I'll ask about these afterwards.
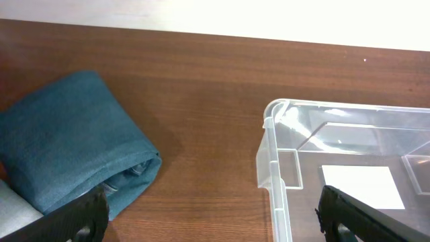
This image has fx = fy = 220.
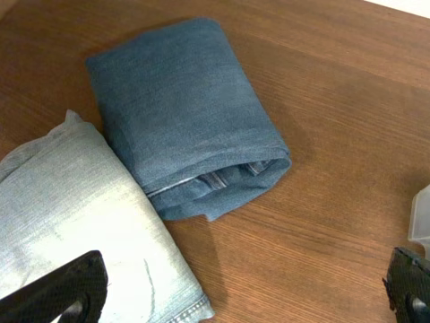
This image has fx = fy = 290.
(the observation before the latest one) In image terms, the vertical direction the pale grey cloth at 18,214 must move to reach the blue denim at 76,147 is up.
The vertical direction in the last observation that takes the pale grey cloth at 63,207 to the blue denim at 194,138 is up.
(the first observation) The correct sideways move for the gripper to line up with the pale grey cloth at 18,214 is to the left.
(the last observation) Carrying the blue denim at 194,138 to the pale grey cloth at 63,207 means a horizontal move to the left in the frame.
